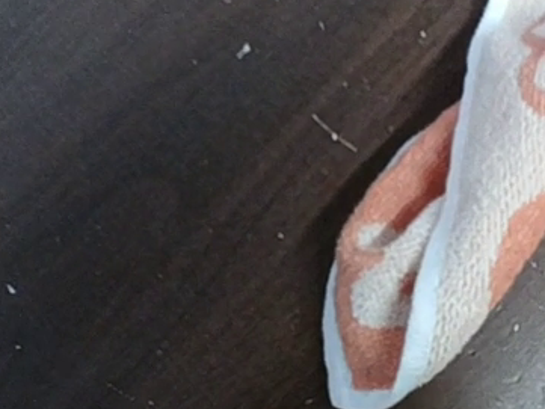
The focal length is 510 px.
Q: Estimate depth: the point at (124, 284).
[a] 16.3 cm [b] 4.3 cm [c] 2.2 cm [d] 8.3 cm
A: a
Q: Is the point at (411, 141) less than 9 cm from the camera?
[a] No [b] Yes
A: a
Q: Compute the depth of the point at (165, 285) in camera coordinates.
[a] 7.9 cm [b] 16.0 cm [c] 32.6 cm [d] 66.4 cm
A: b
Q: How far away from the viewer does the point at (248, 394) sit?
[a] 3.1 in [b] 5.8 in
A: b
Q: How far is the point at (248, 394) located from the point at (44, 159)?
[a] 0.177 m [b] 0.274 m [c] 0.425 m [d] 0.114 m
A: d
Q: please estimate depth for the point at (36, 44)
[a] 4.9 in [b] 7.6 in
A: b
